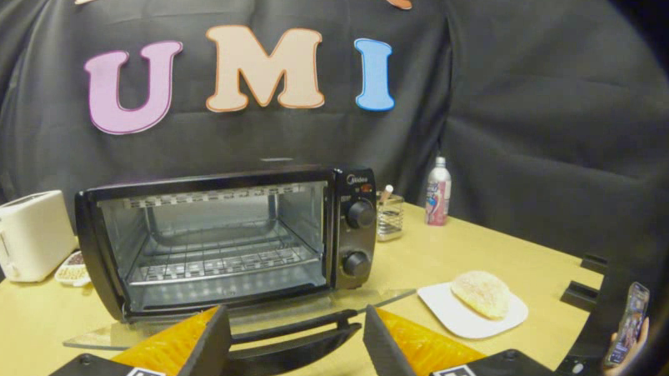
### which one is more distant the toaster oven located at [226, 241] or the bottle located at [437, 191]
bottle

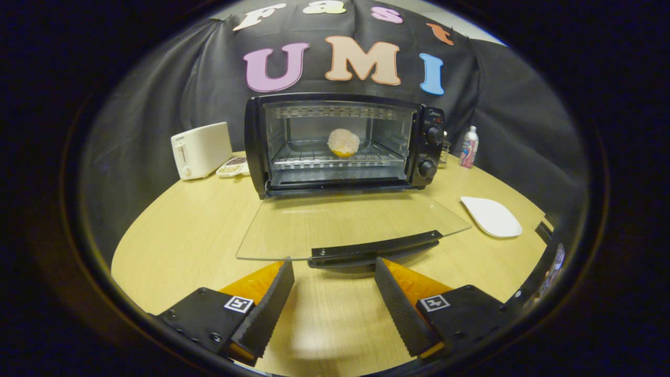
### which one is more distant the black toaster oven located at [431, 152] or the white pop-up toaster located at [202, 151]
white pop-up toaster

